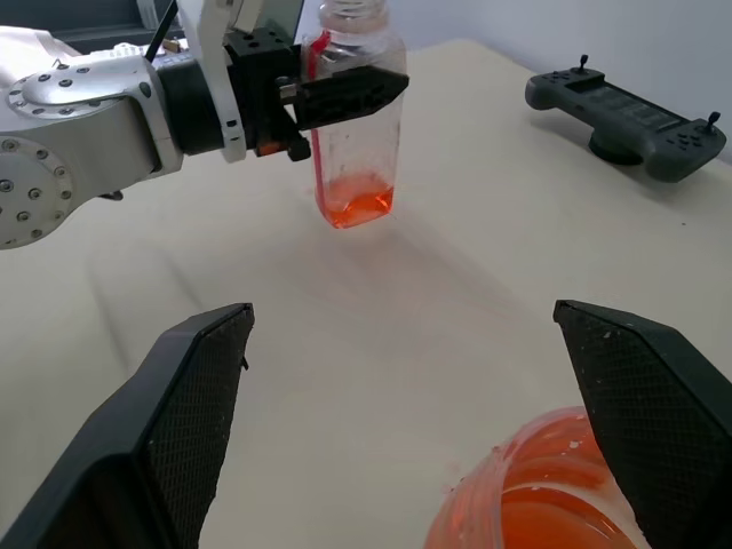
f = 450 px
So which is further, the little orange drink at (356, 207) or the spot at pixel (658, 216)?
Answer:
spot at pixel (658, 216)
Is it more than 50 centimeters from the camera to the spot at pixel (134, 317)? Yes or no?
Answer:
no
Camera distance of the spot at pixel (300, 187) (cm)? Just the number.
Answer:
45.0
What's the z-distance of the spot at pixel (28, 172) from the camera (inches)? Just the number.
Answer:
8.4
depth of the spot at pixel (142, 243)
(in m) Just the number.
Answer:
0.387
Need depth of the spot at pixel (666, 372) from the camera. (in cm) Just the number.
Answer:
6.8
